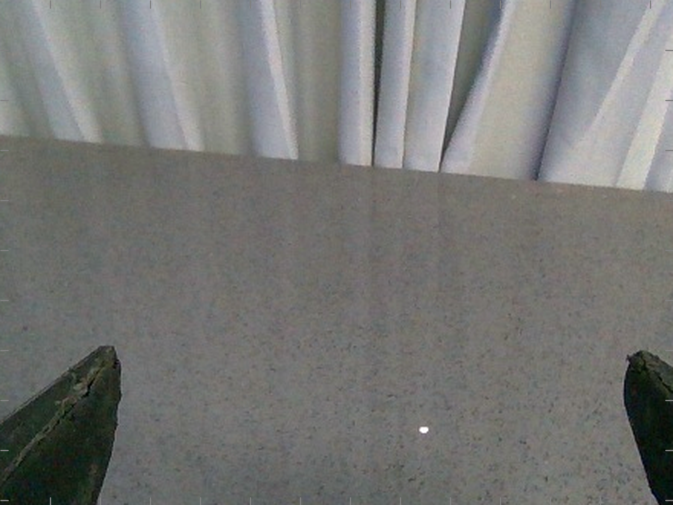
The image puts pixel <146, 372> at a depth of 42.3 centimetres.
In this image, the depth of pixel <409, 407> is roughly 39.6 centimetres.
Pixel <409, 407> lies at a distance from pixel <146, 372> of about 18.2 centimetres.
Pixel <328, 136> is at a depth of 69.5 centimetres.
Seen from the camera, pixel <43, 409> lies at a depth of 8.1 centimetres.
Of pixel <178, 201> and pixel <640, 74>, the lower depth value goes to pixel <640, 74>.
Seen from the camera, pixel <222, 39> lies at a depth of 65.2 centimetres.
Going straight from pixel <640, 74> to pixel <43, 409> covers 57.9 centimetres.
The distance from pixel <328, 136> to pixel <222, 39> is 15.8 centimetres.
